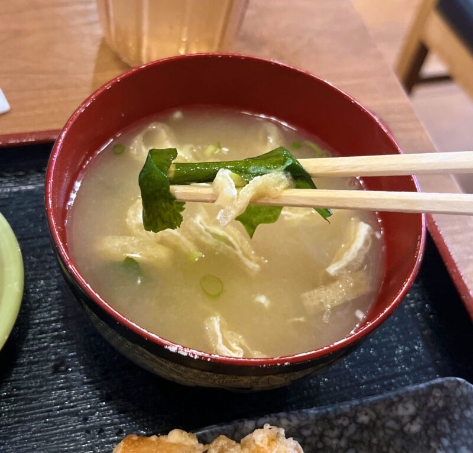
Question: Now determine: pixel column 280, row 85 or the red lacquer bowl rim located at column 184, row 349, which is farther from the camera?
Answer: pixel column 280, row 85

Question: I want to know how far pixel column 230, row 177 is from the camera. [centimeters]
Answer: 21.5

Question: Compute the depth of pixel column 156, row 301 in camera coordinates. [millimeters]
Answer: 229

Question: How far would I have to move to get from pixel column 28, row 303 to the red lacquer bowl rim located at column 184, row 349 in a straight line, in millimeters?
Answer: 73

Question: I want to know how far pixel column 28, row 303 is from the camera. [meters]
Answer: 0.242

